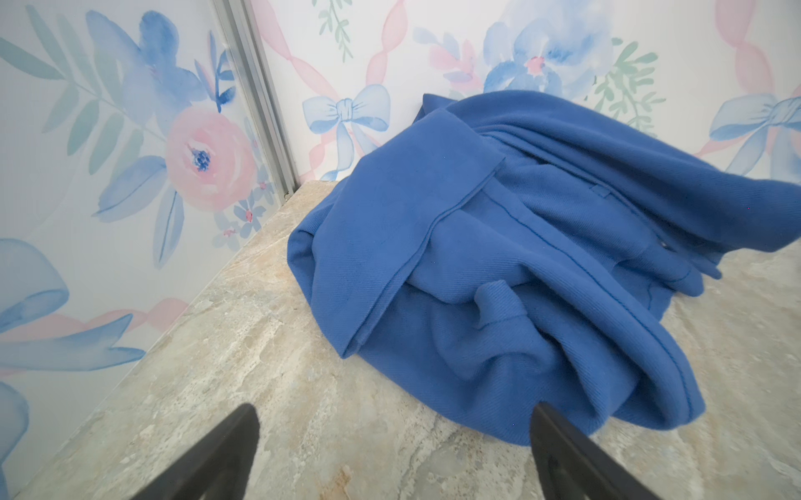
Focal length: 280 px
lateral move to align with the royal-blue garment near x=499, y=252 (cm): 6.7 right
fingertip plane to the royal-blue garment (cm): 9.6
vertical error from the gripper's centerline to the royal-blue garment, wrist view (cm): 1.0 up
